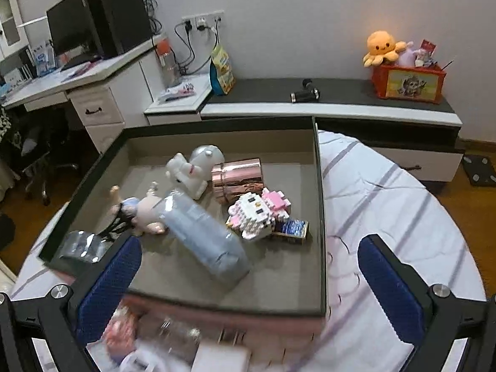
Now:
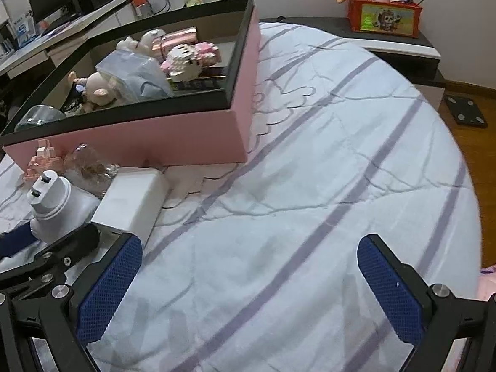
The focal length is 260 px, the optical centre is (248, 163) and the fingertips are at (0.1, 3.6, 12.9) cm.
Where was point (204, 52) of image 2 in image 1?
[277, 210]
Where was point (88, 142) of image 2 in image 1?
[169, 315]
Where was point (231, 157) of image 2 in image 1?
[309, 332]
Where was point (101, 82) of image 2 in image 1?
[153, 215]
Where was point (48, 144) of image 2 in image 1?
[122, 305]
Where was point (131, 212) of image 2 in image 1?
out of view
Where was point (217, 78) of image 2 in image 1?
[288, 236]
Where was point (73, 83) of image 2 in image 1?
[120, 206]
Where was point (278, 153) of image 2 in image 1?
[348, 330]
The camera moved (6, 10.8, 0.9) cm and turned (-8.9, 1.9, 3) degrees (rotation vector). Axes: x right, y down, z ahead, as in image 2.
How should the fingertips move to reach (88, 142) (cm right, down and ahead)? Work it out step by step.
Match in image 1: (169, 315)
Lens distortion: too large to triangulate
Estimated depth ≈ 17.7 cm
Right of the camera ≈ -12.6 cm
Down from the camera ≈ -1.7 cm
From the fingertips = (right, down, depth) − fingertips = (-12.6, -1.7, 17.7) − (0.1, 3.6, 12.9) = (-12.7, -5.3, 4.8) cm
Between the fingers? no
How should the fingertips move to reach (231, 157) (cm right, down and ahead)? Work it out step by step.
Match in image 1: (309, 332)
Lens distortion: too large to triangulate
Estimated depth ≈ 17.8 cm
Right of the camera = (x − centre x) × depth ÷ focal length = (231 − 248) × 17.8 ÷ 260 = -1.2 cm
Down from the camera = (y − centre y) × depth ÷ focal length = (157 − 163) × 17.8 ÷ 260 = -0.4 cm
From the fingertips = (right, down, depth) − fingertips = (-1.2, -0.4, 17.8) − (0.1, 3.6, 12.9) = (-1.3, -4.0, 4.9) cm
Between the fingers? no
